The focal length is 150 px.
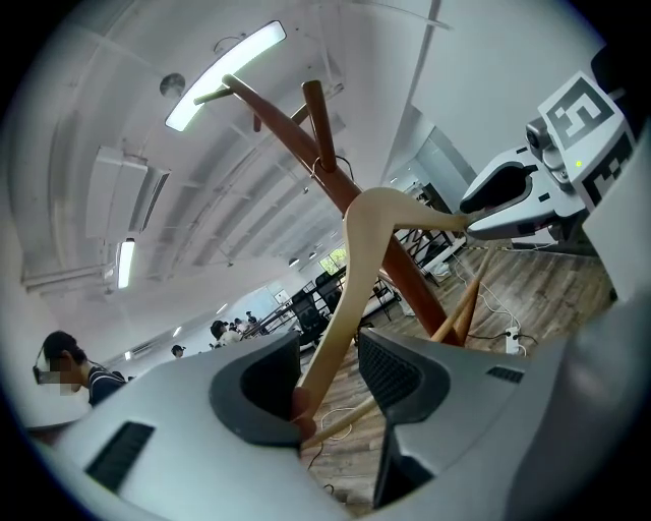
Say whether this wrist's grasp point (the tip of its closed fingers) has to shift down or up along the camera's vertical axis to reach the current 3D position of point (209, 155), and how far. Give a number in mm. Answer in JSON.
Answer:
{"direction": "up", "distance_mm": 1521}

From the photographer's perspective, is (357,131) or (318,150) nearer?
(318,150)

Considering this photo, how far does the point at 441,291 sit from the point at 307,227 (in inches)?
166.31

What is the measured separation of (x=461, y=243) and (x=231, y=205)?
4648mm

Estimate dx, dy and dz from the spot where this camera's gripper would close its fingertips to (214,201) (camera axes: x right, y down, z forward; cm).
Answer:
(-201.6, -105.9, 216.5)

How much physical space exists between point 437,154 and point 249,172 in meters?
4.883

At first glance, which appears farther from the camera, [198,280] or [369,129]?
[198,280]

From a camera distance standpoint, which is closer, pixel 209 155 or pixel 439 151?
pixel 209 155

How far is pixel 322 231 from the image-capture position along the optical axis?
5.061m

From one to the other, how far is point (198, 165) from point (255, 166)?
3.624ft

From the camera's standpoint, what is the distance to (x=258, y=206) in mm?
3524

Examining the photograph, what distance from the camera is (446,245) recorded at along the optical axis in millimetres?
2586

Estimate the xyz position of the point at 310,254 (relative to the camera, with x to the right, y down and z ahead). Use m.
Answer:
(-0.555, -0.122, 5.085)

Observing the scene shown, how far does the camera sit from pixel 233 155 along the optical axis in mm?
1849

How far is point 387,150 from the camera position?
254.7 cm

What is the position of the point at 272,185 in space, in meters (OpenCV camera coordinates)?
(-1.277, -1.687, 3.245)

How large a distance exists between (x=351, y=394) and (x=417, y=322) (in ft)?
3.702

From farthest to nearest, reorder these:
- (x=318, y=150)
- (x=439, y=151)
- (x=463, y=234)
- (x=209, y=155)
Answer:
(x=439, y=151)
(x=463, y=234)
(x=209, y=155)
(x=318, y=150)

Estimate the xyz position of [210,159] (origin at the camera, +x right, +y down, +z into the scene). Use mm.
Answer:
(-1695, -1438, 1668)

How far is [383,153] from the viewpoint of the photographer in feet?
8.942

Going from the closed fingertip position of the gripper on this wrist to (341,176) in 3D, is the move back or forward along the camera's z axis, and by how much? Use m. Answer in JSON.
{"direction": "forward", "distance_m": 0.059}

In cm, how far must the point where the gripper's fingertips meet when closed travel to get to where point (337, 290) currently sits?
262.5

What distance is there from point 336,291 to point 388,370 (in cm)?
265.5

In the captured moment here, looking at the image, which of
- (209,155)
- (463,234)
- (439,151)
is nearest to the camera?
(209,155)

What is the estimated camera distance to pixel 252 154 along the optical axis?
202.5cm

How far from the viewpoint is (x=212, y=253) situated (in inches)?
144.38

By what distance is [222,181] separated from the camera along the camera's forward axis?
2087mm
